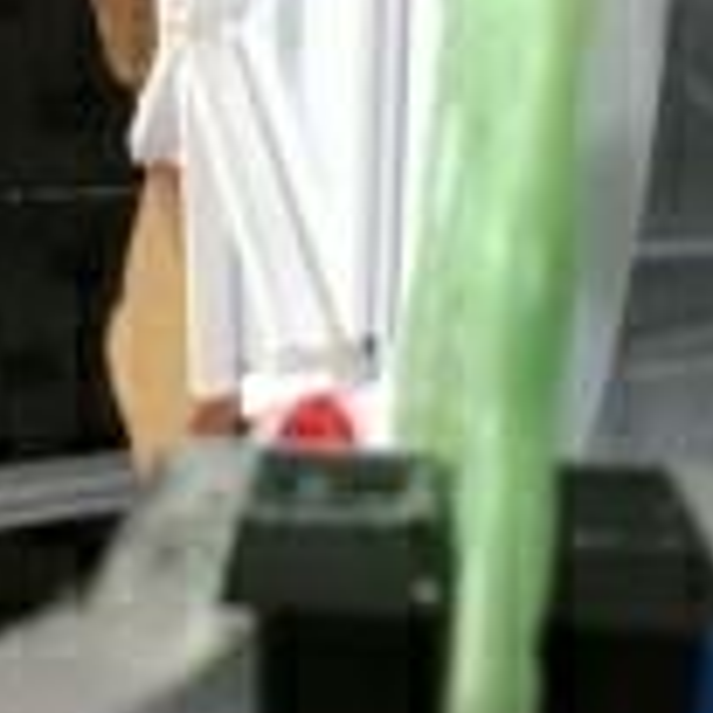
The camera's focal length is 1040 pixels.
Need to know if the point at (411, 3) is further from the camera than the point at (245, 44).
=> no
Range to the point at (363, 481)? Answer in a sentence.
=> Relative to the camera, the point at (363, 481) sits at a depth of 6.7 centimeters.
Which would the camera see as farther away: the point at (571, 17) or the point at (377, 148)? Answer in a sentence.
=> Seen from the camera, of the point at (571, 17) and the point at (377, 148) the further one is the point at (377, 148).
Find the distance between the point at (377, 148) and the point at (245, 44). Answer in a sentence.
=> The Euclidean distance from the point at (377, 148) to the point at (245, 44) measures 7.0 centimeters.
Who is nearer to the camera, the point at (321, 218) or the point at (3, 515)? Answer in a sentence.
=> The point at (321, 218) and the point at (3, 515) differ in depth, and the closer of them is the point at (321, 218).
